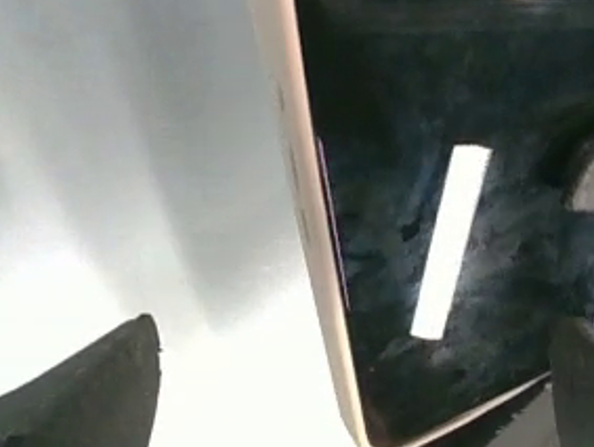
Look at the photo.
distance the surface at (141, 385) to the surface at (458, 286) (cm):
7.2
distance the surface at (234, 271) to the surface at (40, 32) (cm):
8.9
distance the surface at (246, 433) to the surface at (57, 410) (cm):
16.7
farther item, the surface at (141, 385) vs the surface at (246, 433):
surface at (246, 433)
